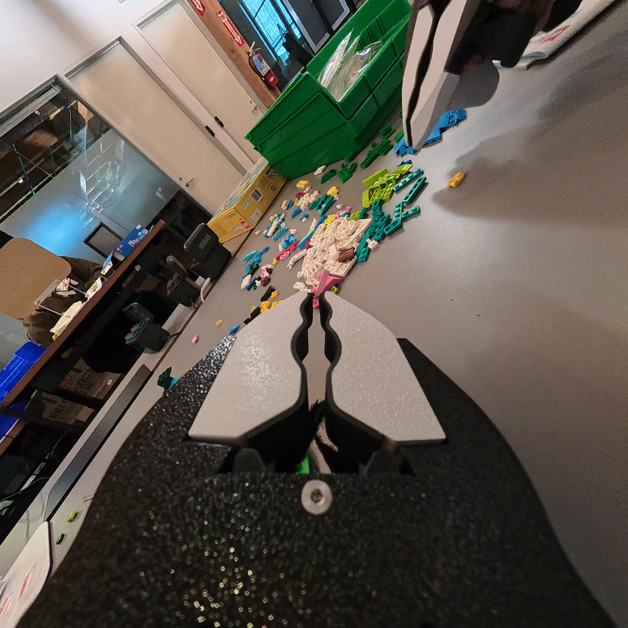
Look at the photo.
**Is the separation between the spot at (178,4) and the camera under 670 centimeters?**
yes

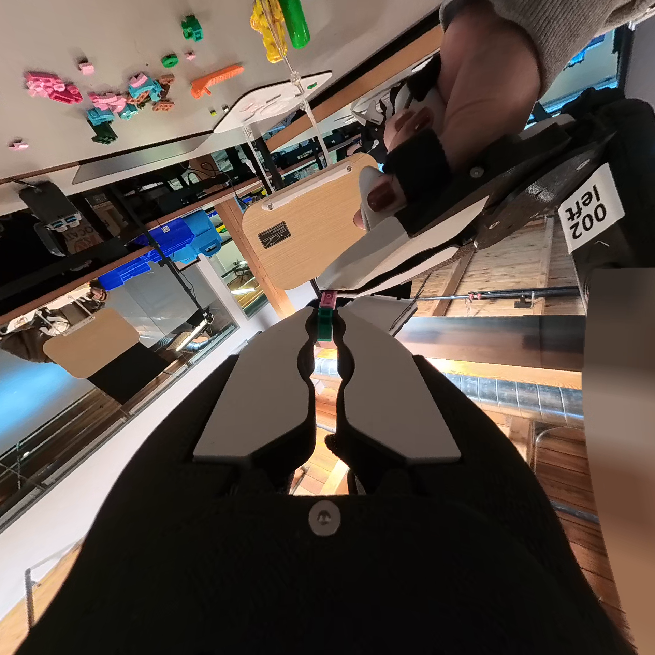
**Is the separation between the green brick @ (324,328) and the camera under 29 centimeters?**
yes

